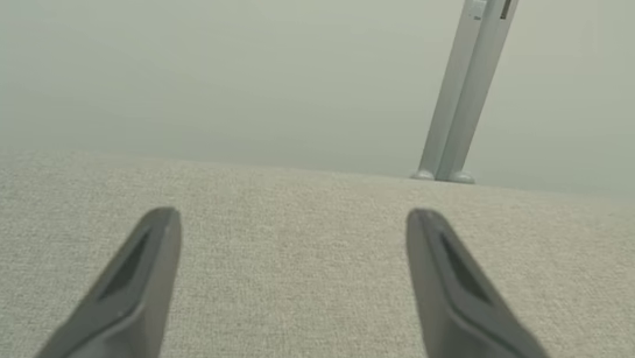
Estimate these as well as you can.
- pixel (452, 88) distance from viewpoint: 80.1 centimetres
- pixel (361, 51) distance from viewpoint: 75.9 centimetres
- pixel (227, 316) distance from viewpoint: 30.4 centimetres
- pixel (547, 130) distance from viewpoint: 85.6 centimetres
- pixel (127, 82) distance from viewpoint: 73.3 centimetres
